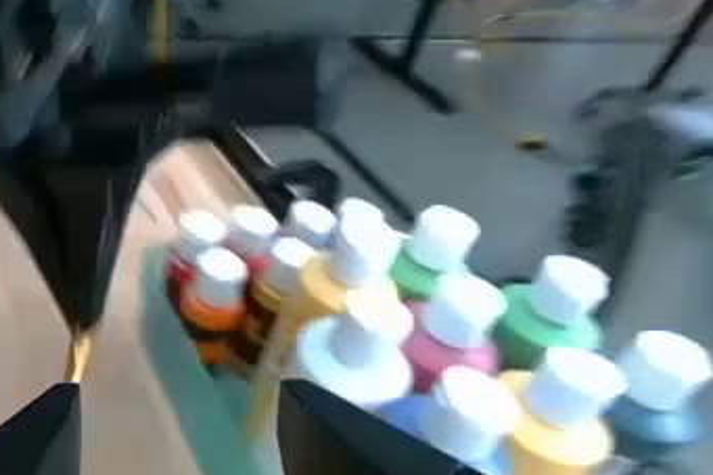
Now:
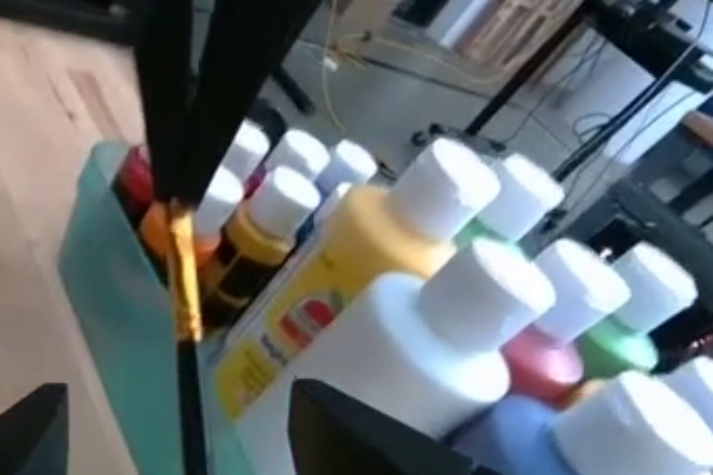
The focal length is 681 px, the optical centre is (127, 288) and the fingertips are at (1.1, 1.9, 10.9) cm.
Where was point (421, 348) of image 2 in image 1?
[326, 373]
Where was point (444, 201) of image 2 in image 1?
[352, 260]
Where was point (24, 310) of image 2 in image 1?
[116, 376]
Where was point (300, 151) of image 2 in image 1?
[304, 220]
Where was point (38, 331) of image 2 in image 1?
[128, 390]
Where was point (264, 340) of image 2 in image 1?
[272, 370]
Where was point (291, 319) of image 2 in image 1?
[282, 354]
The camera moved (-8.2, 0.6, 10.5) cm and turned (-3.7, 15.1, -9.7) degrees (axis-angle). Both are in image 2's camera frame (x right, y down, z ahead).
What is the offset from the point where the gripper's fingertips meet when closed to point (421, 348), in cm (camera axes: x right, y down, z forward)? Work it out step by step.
Match in image 1: (326, 373)
Lens distortion: small
Corrected for the turn = (326, 373) rotated by (3.7, -15.1, 9.7) degrees = (129, 342)
Parallax in x = 129 - 421 = -292 px
Pixels from centre = 129 - 127 = 2 px
Depth = (focal length * move right - pixels from centre * move ahead) / parallax = (681 * (-8.2) - 2 * 10.5) / (-292) = (-5584.2 - 21) / (-292) = -5605.2 / (-292) = 19.2 cm
Right of the camera = (x - centre x) * depth / focal length = (421 - 127) * 19.2 / 681 = 8.3 cm
Down from the camera = (y - centre y) * depth / focal length = (348 - 288) * 19.2 / 681 = 1.7 cm
Offset = (right, down, depth) - fingertips = (8.3, 1.7, 19.2) - (1.1, 1.9, 10.9) = (7.2, -0.2, 8.3) cm
If I closed now, would that point be between the fingertips? no
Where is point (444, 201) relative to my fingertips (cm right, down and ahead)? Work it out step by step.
Match in image 1: (352, 260)
Lens distortion: small
Corrected for the turn = (352, 260) rotated by (3.7, -15.1, 9.7) degrees = (171, 240)
Parallax in x = 171 - 444 = -273 px
Pixels from centre = 171 - 127 = 44 px
Depth = (focal length * move right - pixels from centre * move ahead) / parallax = (681 * (-8.2) - 44 * 10.5) / (-273) = (-5584.2 - 462) / (-273) = -6046.2 / (-273) = 22.1 cm
Right of the camera = (x - centre x) * depth / focal length = (444 - 127) * 22.1 / 681 = 10.3 cm
Down from the camera = (y - centre y) * depth / focal length = (201 - 288) * 22.1 / 681 = -2.8 cm
Offset = (right, down, depth) - fingertips = (10.3, -2.8, 22.1) - (1.1, 1.9, 10.9) = (9.2, -4.7, 11.2) cm
If I closed now, would that point be between the fingertips? no
